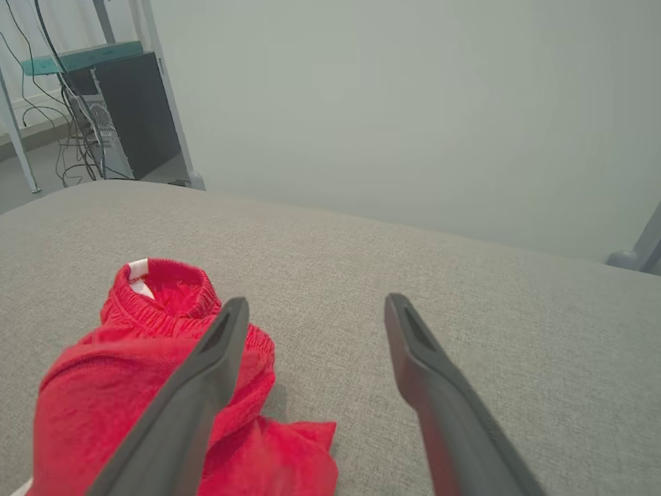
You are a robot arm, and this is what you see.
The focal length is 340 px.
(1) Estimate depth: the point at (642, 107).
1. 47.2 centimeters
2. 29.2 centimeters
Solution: 1. 47.2 centimeters
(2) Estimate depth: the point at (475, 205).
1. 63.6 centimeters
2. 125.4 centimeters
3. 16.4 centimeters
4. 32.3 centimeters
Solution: 1. 63.6 centimeters
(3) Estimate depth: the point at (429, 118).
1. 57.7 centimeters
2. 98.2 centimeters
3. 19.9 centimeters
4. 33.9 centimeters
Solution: 1. 57.7 centimeters
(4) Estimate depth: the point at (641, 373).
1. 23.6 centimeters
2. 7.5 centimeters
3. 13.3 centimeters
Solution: 1. 23.6 centimeters
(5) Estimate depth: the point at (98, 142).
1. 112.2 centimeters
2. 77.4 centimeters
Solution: 1. 112.2 centimeters
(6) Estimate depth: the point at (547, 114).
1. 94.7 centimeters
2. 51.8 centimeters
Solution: 2. 51.8 centimeters
